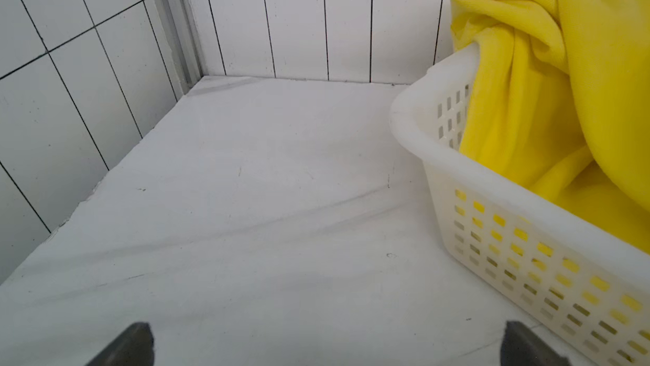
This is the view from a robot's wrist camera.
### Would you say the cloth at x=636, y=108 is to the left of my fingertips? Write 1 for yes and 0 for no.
0

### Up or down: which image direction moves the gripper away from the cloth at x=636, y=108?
down

